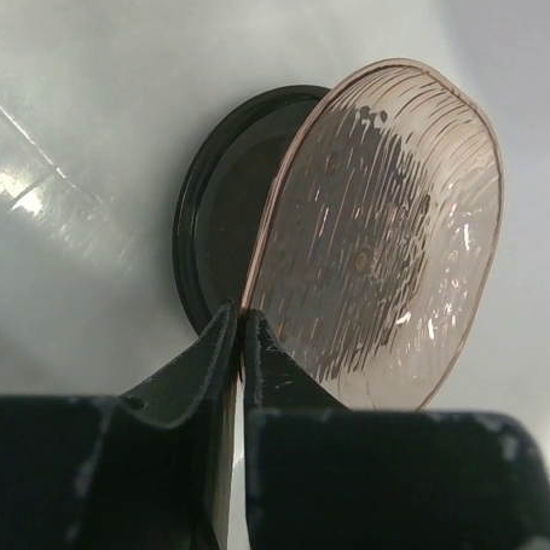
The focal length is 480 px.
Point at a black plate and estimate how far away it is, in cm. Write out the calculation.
Position in the image: (226, 184)
Opposite edges: (184, 306), (275, 90)
Apparent size = √((275 - 184)² + (306 - 90)²) = 234 px
Physical size ≈ 10.7 cm
Distance = focal length × physical size / apparent size = 480 × 10.7 / 234 = 21.9 cm
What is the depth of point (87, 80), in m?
0.191
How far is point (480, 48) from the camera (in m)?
0.293
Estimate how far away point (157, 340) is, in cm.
22.6
